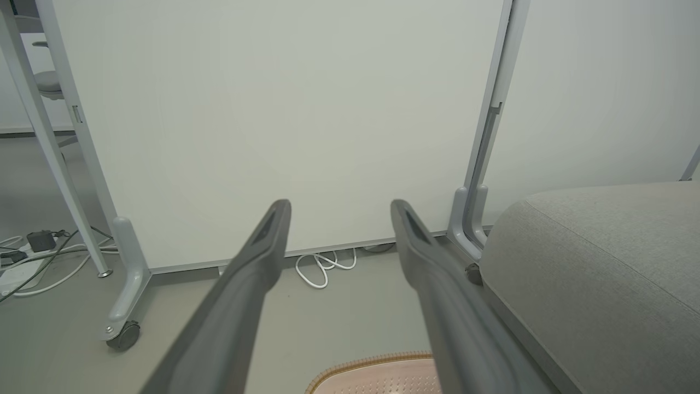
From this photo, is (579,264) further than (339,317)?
No

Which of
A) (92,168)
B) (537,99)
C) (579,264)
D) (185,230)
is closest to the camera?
(579,264)

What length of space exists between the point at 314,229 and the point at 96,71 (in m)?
0.606

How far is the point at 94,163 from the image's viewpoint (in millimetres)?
574

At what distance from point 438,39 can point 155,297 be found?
101.5 cm

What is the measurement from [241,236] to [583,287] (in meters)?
0.755

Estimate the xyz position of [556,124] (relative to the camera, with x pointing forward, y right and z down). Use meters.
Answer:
(0.830, 0.659, -0.206)

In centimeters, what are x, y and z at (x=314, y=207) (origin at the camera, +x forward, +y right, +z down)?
(75.9, -10.0, 5.3)

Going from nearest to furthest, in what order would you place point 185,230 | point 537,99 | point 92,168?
point 92,168, point 185,230, point 537,99

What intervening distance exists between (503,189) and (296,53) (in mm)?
784

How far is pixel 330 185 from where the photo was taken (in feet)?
2.428

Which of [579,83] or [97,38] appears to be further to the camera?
[579,83]

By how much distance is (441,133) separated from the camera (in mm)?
757

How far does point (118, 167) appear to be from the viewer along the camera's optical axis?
1.938 feet

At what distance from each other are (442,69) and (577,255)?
506 millimetres

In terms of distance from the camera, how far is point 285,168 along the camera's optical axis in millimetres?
689

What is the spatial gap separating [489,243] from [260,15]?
72.6 centimetres

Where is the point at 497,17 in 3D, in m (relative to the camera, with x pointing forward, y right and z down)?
(0.653, 0.370, -0.433)

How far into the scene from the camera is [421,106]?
707 mm

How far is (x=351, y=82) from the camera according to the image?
63.8cm

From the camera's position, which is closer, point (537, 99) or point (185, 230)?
point (185, 230)

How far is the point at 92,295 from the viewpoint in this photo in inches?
28.28

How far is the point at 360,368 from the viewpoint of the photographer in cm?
42.7
